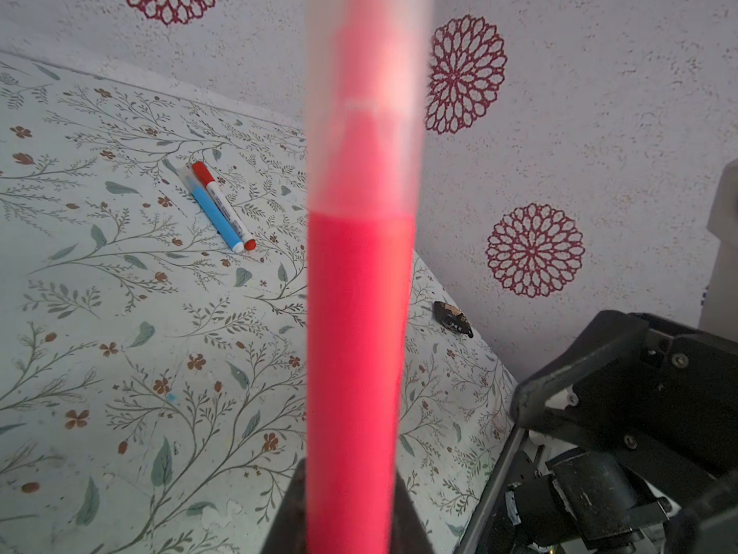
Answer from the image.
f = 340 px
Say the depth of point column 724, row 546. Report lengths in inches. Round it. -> 4
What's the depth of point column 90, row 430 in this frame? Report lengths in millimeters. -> 229
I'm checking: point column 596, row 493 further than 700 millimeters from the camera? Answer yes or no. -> No
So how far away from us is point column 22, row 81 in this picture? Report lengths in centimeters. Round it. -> 37
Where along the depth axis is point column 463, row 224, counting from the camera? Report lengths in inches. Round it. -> 30
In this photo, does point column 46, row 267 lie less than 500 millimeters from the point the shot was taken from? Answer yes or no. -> Yes
